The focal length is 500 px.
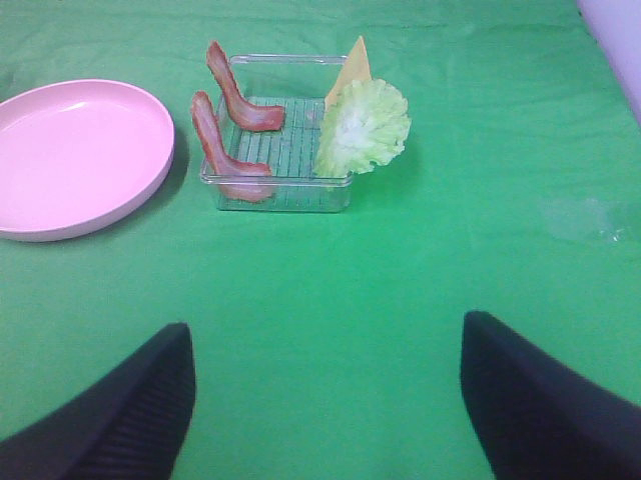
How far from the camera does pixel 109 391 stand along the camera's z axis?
3.36 inches

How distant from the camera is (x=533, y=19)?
677 millimetres

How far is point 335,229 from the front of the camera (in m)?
0.446

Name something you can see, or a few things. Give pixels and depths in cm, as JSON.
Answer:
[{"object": "yellow-orange cheese slice", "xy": [350, 68], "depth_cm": 50.4}]

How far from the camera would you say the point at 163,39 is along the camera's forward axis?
2.113 ft

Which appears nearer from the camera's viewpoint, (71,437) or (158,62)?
(71,437)

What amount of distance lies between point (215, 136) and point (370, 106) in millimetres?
142

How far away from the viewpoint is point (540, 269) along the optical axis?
1.376ft

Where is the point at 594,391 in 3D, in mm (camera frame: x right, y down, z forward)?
(45, 28, 83)

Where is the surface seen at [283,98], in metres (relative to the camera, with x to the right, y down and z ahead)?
(-0.041, -0.140, 0.568)

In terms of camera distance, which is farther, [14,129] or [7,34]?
[7,34]

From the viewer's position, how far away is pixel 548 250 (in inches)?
17.02

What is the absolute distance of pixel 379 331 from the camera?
382mm

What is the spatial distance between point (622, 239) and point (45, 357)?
477 mm

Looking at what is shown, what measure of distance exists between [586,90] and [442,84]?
0.533 feet

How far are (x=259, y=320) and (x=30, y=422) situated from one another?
16.6 centimetres

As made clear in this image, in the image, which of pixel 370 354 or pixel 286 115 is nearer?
pixel 370 354

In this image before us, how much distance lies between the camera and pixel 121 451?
79mm
